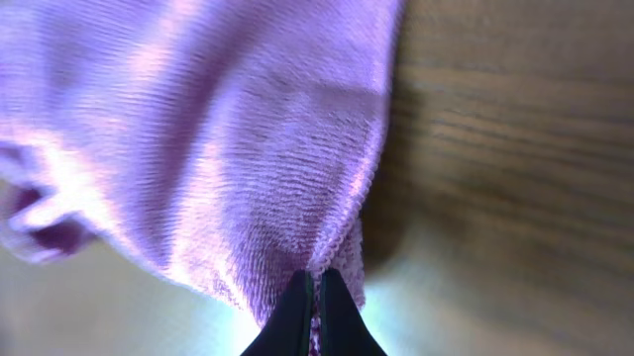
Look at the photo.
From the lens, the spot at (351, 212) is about 11.4 centimeters away.
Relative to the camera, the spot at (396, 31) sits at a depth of 12.4 centimeters.
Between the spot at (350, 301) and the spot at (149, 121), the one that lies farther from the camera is the spot at (149, 121).
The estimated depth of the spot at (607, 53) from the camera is 9.8 centimeters.
